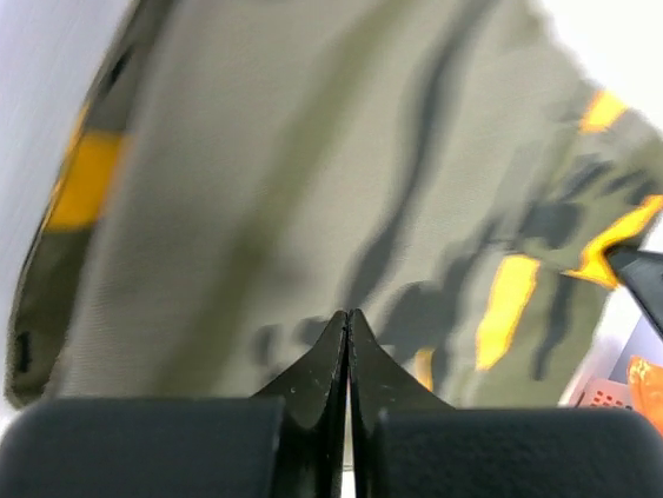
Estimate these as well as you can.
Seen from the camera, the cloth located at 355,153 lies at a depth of 171 millimetres.
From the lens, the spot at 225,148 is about 147 millimetres away.
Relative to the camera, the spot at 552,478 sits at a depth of 29 millimetres.
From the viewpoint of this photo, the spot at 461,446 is 31 millimetres away.
